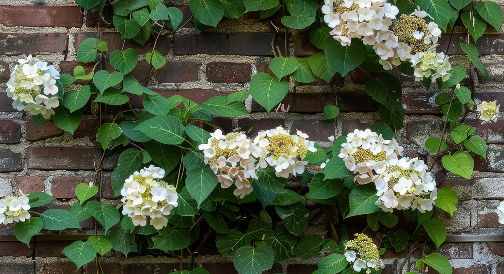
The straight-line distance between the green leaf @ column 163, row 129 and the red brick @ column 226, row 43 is 24.8 centimetres.
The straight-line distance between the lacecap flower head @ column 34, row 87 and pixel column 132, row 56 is 18.9 centimetres.
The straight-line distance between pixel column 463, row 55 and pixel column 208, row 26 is 51.2 centimetres.
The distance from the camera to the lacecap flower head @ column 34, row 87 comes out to 103.1 centimetres.
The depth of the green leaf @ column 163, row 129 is 100.3 centimetres.
